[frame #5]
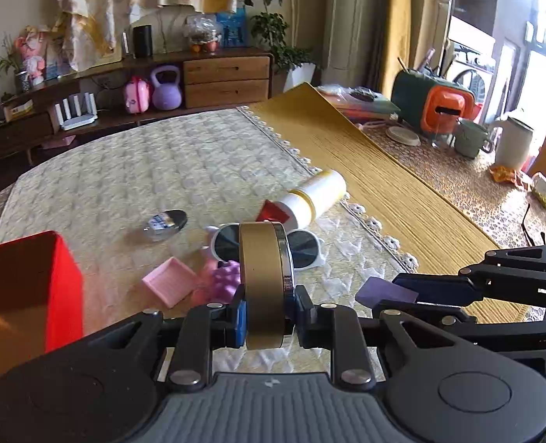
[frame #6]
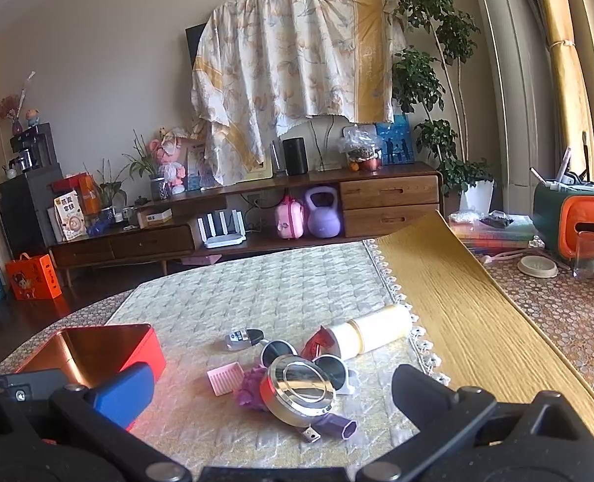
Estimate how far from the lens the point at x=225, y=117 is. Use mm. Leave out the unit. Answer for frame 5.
607
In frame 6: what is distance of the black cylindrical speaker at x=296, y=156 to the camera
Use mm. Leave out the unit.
2049
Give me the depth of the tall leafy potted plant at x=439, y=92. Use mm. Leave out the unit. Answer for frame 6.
1703
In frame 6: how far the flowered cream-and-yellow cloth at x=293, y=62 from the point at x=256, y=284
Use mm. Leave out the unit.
1574
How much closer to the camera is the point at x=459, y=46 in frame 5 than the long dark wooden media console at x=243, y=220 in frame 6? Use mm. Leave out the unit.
794
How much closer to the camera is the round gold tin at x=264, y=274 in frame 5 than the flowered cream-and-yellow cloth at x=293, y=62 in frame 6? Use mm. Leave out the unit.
1716
